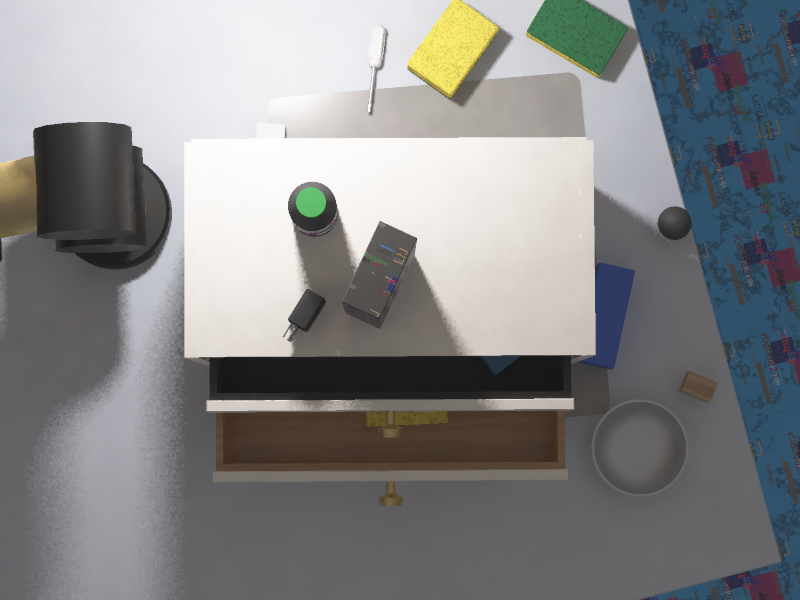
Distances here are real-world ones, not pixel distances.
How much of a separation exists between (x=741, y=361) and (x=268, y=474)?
107.9cm

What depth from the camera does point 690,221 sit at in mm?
2475

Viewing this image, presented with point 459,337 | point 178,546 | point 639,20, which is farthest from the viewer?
point 639,20

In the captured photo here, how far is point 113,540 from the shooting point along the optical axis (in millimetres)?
2477

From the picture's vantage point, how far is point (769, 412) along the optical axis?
315.9 cm

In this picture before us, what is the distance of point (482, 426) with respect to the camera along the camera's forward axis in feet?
7.821

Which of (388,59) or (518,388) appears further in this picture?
(388,59)

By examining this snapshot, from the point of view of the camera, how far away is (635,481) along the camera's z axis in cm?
247.7

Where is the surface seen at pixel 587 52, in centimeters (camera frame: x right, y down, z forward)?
(22.1, -29.2, 248.9)

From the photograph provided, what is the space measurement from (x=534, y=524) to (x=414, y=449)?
19.8 centimetres

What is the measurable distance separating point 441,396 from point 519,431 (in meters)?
0.172

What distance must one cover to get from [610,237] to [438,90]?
268 millimetres

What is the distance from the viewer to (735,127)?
125.41 inches

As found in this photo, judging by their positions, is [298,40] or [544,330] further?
[298,40]

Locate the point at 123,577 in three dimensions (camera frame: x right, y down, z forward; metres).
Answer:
(-0.324, 0.325, 2.474)

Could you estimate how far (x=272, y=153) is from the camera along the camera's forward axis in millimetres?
2231

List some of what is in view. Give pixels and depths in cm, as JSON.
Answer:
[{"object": "screwdriver", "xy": [375, 55], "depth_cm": 249.7}, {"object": "ball", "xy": [674, 223], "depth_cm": 246.5}]

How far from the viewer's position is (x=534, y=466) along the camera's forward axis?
91.62 inches
